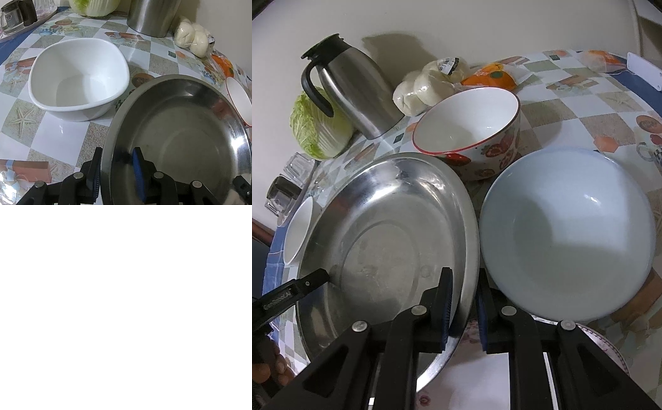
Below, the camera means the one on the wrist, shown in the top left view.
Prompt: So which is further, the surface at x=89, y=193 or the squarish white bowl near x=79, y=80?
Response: the squarish white bowl near x=79, y=80

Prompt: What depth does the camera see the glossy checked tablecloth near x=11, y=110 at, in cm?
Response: That's 14.2 cm.

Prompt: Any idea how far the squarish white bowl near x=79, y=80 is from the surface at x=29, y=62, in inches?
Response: It's about 4.9 in.

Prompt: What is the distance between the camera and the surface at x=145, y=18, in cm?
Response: Maybe 28.3 cm.

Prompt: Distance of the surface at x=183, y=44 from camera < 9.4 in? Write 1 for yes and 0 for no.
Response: 0

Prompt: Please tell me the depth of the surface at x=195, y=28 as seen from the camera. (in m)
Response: Close to 0.297 m.

